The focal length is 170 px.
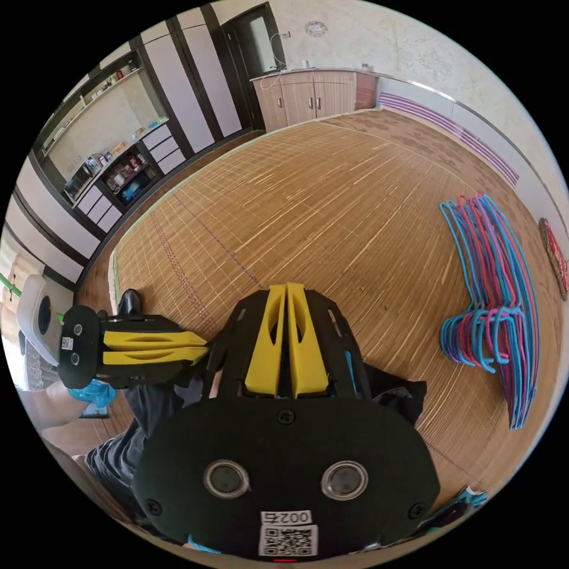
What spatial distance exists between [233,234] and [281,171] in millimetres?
317

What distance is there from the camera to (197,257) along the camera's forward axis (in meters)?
0.394

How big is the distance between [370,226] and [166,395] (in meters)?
0.592

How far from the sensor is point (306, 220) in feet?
1.290

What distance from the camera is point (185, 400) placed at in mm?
235

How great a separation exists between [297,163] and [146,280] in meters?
0.654

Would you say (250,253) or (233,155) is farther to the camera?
(233,155)

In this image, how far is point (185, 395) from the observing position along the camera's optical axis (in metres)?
0.241

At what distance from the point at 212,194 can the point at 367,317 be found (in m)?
0.616

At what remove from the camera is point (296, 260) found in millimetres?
351

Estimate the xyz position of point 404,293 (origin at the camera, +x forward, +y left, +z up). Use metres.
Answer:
(0.287, -0.240, -0.007)

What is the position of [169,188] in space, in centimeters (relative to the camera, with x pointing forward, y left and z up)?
(223.9, 212.4, 183.1)

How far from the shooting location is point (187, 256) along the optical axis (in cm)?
40.1

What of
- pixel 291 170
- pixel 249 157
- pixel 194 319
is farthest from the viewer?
pixel 249 157

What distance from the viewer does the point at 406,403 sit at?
170mm

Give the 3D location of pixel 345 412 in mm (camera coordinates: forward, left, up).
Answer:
(46, -20, -43)

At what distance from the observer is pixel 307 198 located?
427 mm

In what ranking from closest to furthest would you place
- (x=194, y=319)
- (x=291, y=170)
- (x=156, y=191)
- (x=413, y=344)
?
(x=413, y=344), (x=194, y=319), (x=291, y=170), (x=156, y=191)

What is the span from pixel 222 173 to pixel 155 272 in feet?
1.584

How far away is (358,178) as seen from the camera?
1.471 feet

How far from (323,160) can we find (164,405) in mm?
867

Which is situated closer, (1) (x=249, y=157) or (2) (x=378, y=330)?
(2) (x=378, y=330)

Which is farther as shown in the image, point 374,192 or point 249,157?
point 249,157
